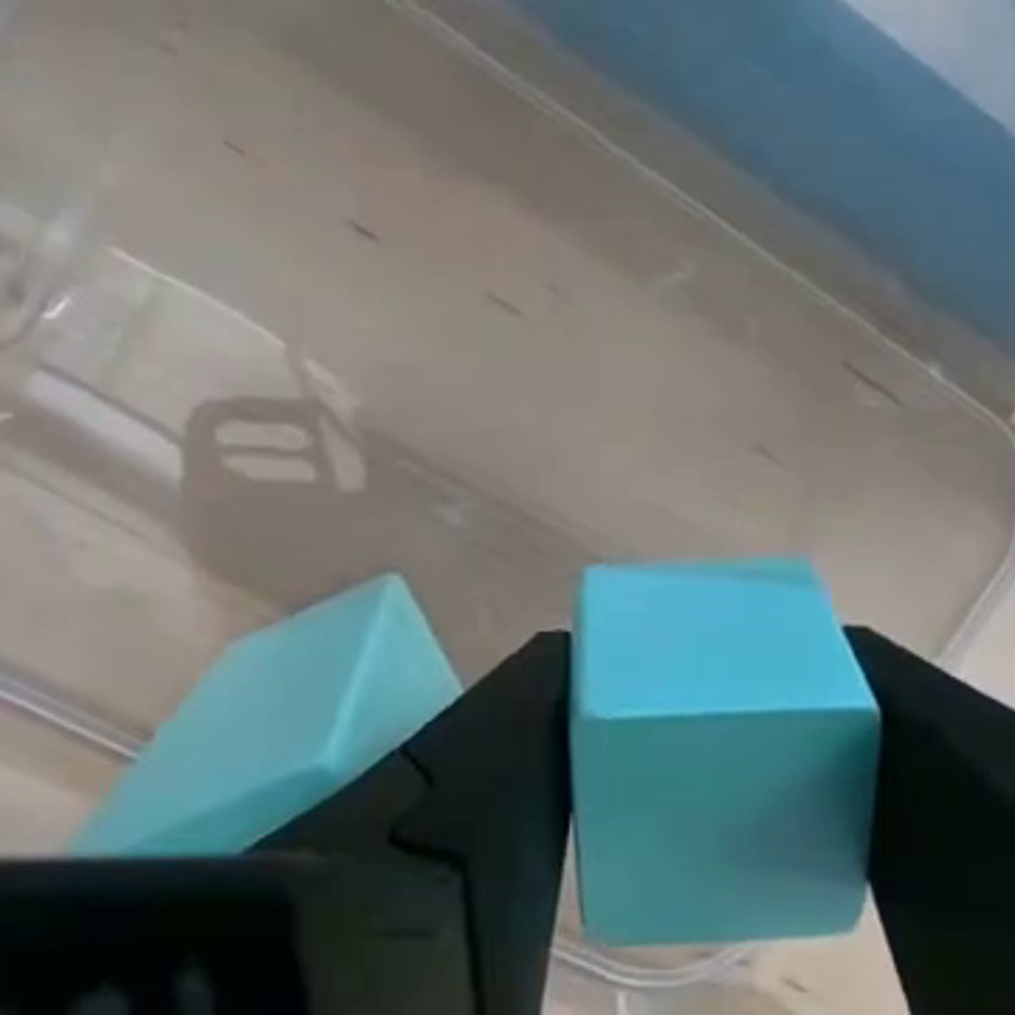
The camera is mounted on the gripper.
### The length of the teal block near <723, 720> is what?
About 1.6 inches

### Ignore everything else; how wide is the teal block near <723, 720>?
About 1.1 inches

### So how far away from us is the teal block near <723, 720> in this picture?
About 3.3 inches

